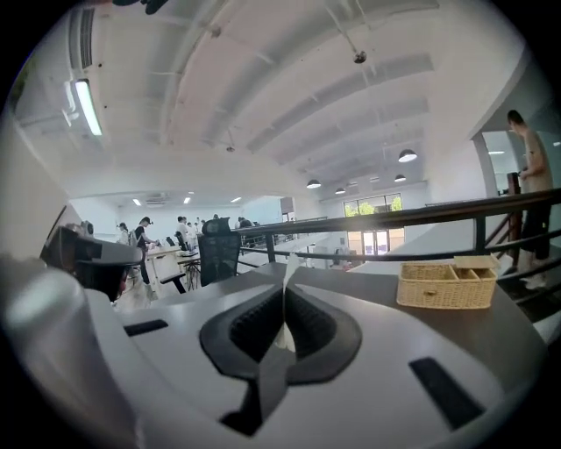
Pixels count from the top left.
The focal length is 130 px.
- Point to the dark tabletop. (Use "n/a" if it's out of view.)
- <368, 285>
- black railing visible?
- Yes
